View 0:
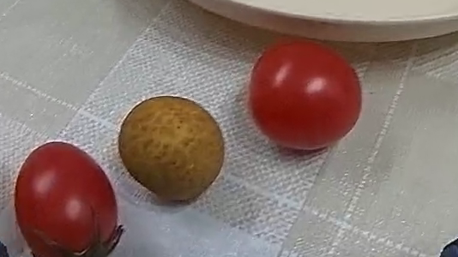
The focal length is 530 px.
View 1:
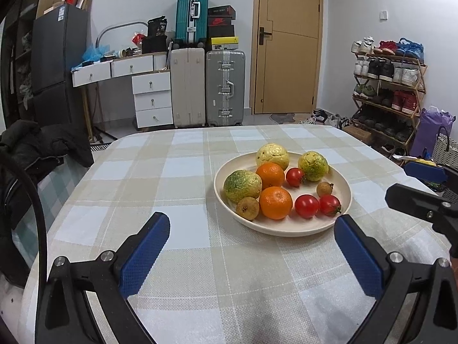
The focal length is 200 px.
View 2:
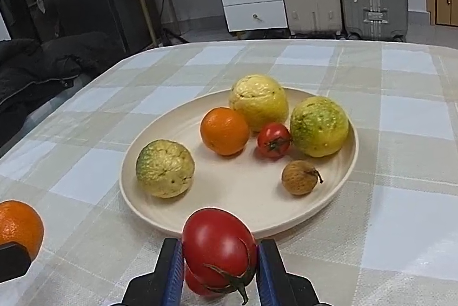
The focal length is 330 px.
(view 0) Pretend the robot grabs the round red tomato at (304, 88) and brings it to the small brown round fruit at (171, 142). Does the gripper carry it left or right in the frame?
left

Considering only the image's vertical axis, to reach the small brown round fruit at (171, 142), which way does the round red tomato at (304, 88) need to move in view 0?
down

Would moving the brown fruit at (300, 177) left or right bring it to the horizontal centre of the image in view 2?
left

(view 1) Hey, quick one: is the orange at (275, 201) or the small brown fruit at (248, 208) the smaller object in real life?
small brown fruit

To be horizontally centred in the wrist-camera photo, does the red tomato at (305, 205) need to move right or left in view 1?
left

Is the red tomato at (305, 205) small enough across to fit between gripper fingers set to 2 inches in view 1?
yes

